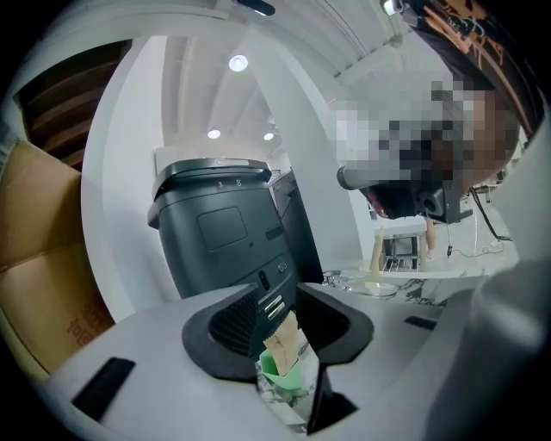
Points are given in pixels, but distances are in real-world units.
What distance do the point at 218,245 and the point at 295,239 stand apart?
0.630 m

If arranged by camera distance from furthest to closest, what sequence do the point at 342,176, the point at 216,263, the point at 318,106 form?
the point at 318,106
the point at 216,263
the point at 342,176

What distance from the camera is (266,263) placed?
1.699ft

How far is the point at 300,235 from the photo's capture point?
2.950ft

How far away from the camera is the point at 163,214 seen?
0.353 meters

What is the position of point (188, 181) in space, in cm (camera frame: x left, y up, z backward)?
(29.2, 12.8, -37.7)

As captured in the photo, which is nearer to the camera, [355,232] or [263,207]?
[355,232]

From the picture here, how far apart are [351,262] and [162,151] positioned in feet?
6.375

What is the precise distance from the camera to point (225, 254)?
419 millimetres

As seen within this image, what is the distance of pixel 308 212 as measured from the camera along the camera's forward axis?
64.8 cm

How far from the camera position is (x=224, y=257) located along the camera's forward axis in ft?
1.363

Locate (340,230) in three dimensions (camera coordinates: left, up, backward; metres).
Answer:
(-0.278, -0.047, -0.525)

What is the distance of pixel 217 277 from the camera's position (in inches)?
15.16

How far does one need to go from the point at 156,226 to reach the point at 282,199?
2.578 feet

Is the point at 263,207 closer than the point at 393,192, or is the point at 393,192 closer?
the point at 393,192

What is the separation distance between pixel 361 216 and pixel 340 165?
227 millimetres

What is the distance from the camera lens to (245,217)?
50.0 centimetres
